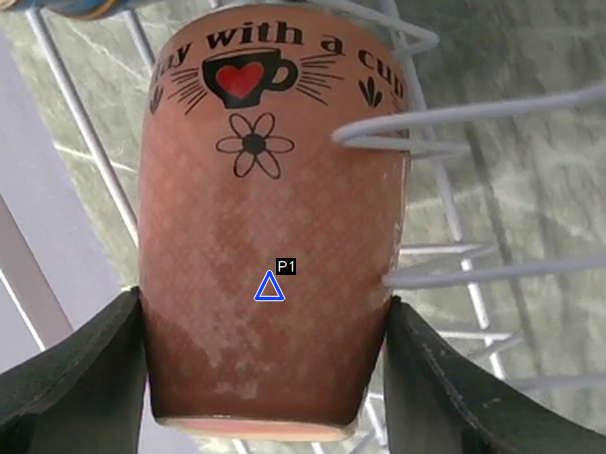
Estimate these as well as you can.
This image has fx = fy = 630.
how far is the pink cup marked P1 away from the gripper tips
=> The distance from the fingertips to the pink cup marked P1 is 3.1 cm.
